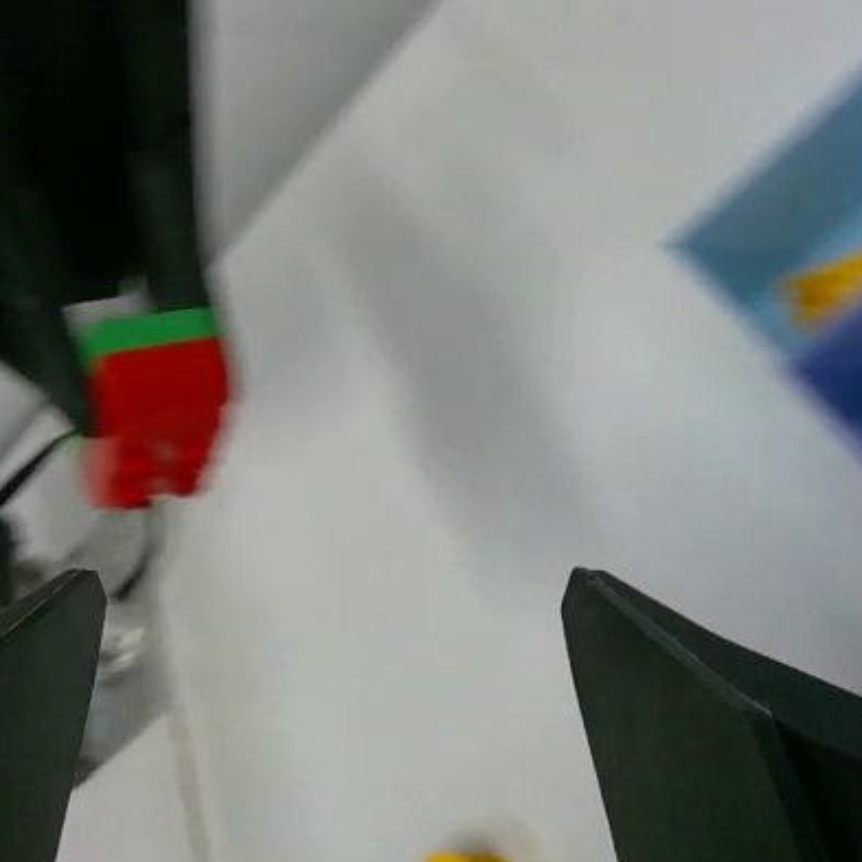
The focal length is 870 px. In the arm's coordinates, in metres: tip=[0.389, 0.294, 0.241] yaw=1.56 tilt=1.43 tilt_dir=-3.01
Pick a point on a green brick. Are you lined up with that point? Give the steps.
Green brick: at (180, 325)
Spot straight below the gripper: (811, 772)
Gap right in the image ≈ -0.053 m
Gap up in the image ≈ 0.086 m
Image right, in the arm's axes = (cos(yaw), sin(yaw)) = (cos(1.56), sin(1.56)) = (0.011, 1.000)
Image up, in the arm's axes = (-sin(yaw), cos(yaw)) = (-1.000, 0.011)
Move = gap right × image right + gap up × image up = -0.053 × (0.011, 1.000) + 0.086 × (-1.000, 0.011) = (-0.087, -0.052) m
New position = tip + move = (0.389, 0.294) + (-0.087, -0.052) = (0.302, 0.242) m
Length of the move = √((-0.087)² + (-0.052)²) = 0.101 m
Lined up (within 0.02 m)? 0.101 ≥ 0.02, so no
